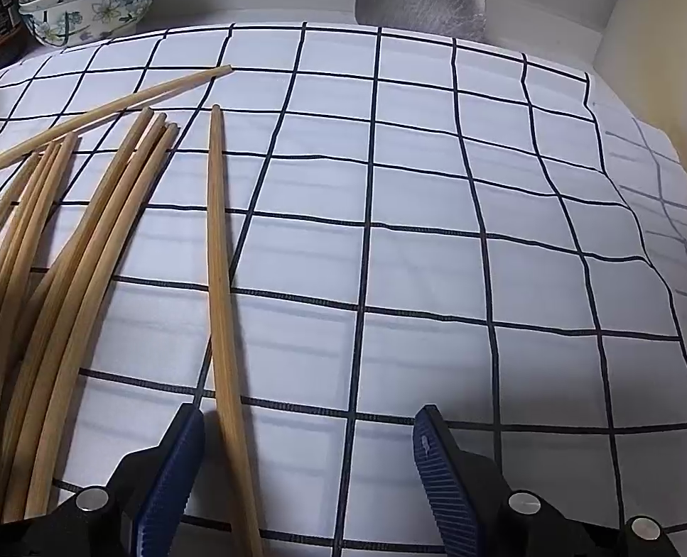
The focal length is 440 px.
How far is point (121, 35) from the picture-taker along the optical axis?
27.5 cm

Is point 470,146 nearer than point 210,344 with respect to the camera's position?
No

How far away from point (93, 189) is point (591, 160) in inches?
10.63

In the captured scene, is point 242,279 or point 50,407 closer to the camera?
point 50,407

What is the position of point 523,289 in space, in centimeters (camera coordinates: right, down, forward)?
(7.0, 0.3, 15.9)

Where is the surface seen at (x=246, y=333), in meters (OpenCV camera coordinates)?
(-0.032, 0.018, 0.140)

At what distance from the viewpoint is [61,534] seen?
55 mm

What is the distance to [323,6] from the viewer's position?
335mm

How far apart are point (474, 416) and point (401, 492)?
3.4 cm

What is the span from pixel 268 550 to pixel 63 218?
16.0 cm

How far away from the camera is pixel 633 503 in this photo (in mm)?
110

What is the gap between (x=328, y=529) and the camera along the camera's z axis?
10.5cm

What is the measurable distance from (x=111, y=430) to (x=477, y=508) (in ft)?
0.34

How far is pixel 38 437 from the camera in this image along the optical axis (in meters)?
0.10

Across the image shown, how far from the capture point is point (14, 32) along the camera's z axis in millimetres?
275

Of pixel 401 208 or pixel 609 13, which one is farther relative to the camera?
pixel 609 13

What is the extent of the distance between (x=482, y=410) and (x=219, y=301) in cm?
9.4

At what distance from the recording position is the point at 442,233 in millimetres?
173

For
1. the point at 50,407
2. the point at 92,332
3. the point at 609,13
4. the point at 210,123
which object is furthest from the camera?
the point at 609,13

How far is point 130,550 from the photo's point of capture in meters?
0.06

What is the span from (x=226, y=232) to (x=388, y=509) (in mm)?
116

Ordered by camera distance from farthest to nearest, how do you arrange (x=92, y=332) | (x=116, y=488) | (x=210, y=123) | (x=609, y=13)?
(x=609, y=13) > (x=210, y=123) > (x=92, y=332) > (x=116, y=488)

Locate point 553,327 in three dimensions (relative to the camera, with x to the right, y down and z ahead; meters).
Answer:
(0.079, 0.017, 0.150)
